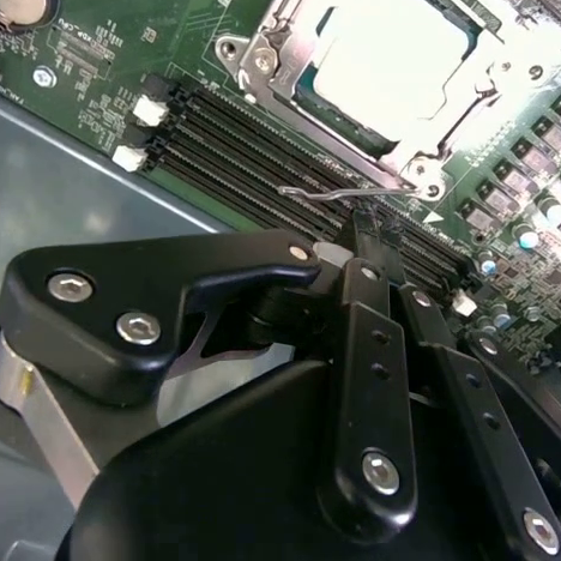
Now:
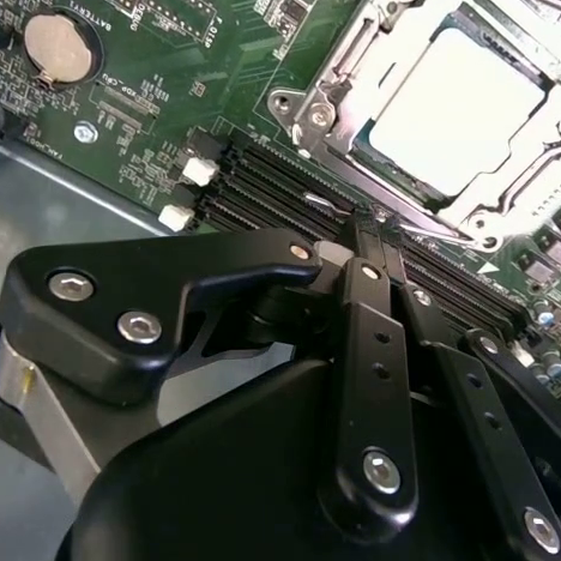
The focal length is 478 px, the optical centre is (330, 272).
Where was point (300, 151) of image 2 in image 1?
[246, 96]
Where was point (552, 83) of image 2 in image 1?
[480, 29]
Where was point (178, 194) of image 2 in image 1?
[129, 135]
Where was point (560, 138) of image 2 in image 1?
[491, 85]
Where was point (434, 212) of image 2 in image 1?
[377, 159]
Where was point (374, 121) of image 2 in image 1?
[316, 68]
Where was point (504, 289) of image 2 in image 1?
[449, 239]
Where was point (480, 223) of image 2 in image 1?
[420, 169]
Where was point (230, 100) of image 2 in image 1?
[180, 46]
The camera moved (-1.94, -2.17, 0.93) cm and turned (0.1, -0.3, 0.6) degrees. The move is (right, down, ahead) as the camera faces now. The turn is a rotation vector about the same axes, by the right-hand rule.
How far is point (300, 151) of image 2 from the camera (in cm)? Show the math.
In image 1: (246, 96)
Lens distortion: small
Corrected for the turn = (246, 96) rotated by (-0.1, 0.3, -0.6) degrees = (247, 98)
Disparity in x = 247 - 300 = -53 px
Pixels from centre = 247 - 330 = -83 px
Depth = (focal length · move right - pixels from centre · move ahead) / disparity = (478 · (-1.94) - (-83) · 0.93) / (-53) = (-927.32 - (-77.19)) / (-53) = -850.13 / (-53) = 16.0 cm
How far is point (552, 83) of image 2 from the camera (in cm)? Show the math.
In image 1: (480, 29)
Lens distortion: small
Corrected for the turn = (480, 29) rotated by (-0.1, 0.3, -0.6) degrees = (480, 28)
Disparity in x = 480 - 552 = -72 px
Pixels from centre = 480 - 330 = 150 px
Depth = (focal length · move right - pixels from centre · move ahead) / disparity = (478 · (-1.94) - 150 · 0.93) / (-72) = (-927.32 - 139.5) / (-72) = -1066.82 / (-72) = 14.8 cm
